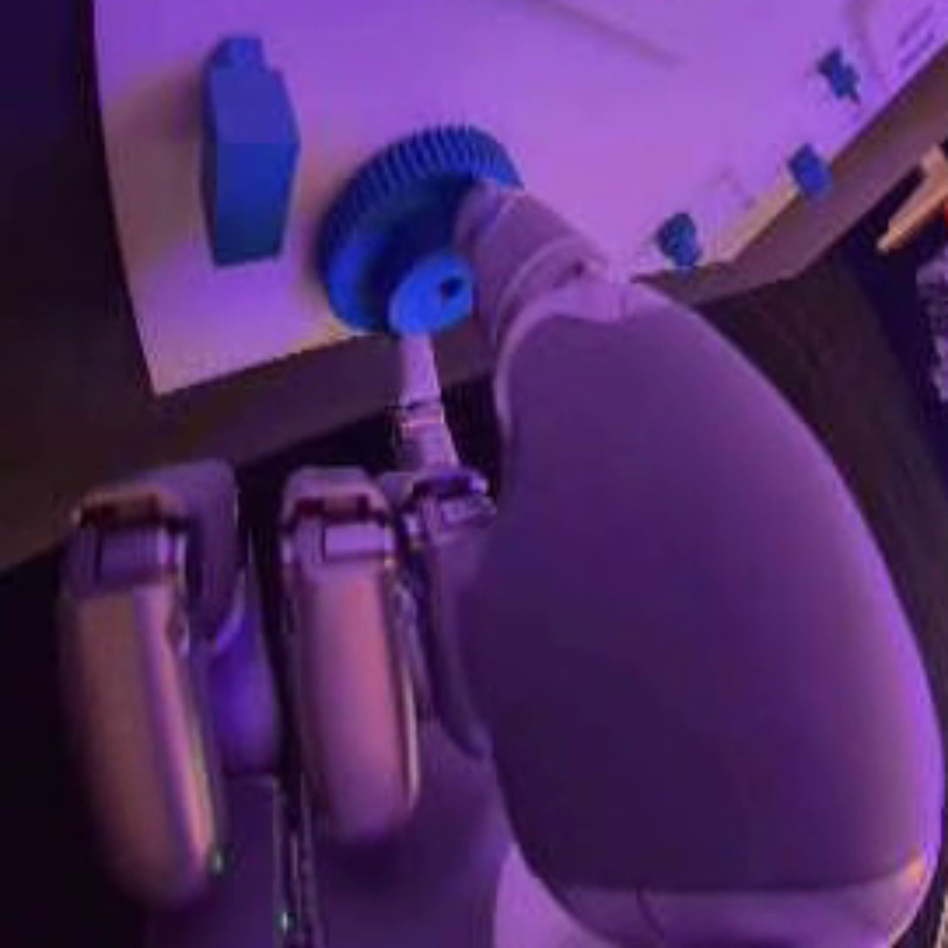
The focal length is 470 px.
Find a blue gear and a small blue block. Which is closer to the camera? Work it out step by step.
Blue gear: pixel (414, 225), depth ≈ 11.0 cm
Small blue block: pixel (250, 145), depth ≈ 5.3 cm
Depths: 5.3 < 11.0
Answer: small blue block
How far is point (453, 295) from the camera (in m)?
0.129
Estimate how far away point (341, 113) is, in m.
0.084
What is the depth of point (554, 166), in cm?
14.1
